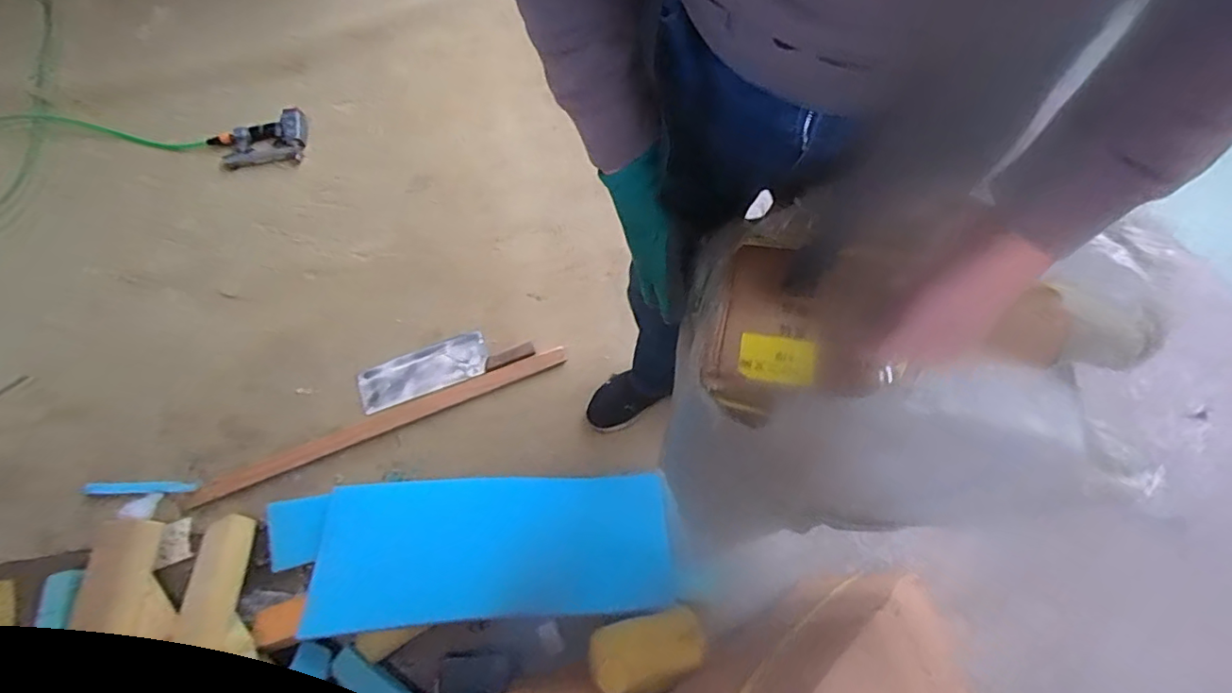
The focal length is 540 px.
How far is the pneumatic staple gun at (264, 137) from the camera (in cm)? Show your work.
Opposite edges: (221, 164), (308, 130)
True span ≈ 23.8 cm
Span in pixels = √((308 − 221)² + (164 − 130)²) = 93 px
Depth = focal length × true span / span in pixels = 540 × 23.8 / 93 = 138.2 cm
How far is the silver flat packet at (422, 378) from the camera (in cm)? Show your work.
Opposite edges: (359, 395), (488, 348)
True span ≈ 31.7 cm
Span in pixels = √((488 − 359)² + (395 − 348)²) = 137 px
Depth = focal length × true span / span in pixels = 540 × 31.7 / 137 = 124.9 cm
